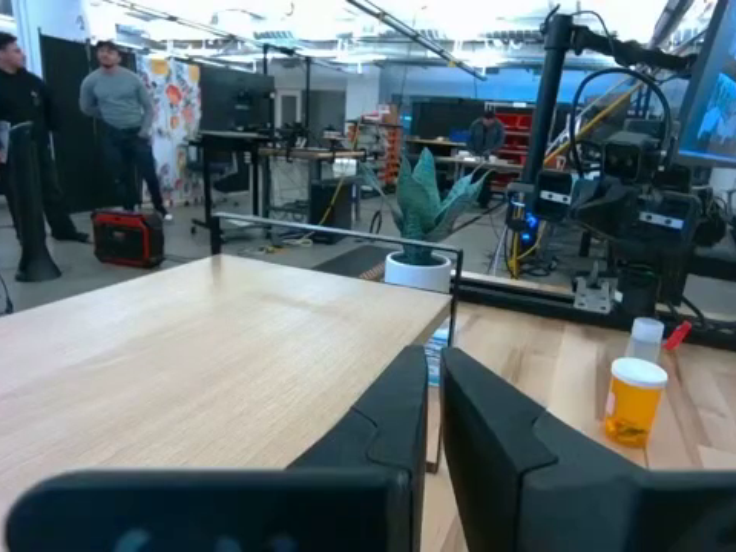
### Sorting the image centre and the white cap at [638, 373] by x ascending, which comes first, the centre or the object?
The centre

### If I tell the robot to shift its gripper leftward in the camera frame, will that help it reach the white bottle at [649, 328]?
No

